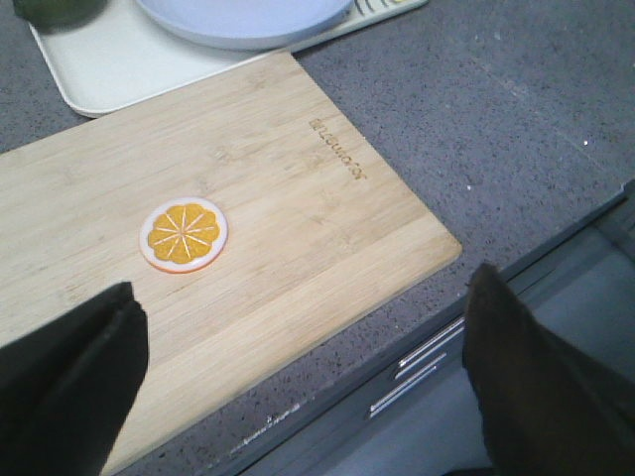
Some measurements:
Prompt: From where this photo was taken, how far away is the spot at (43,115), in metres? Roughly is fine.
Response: It's 0.40 metres away.

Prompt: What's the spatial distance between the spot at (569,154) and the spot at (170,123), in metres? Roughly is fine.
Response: It's about 0.32 metres.

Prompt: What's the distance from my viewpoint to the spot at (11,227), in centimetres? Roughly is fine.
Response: The camera is 32 centimetres from the spot at (11,227).

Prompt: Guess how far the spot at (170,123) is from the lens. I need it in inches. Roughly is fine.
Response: I'd estimate 15 inches.

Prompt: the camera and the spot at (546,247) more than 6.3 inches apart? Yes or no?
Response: yes

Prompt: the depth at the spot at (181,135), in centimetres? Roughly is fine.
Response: It's roughly 38 centimetres from the lens.

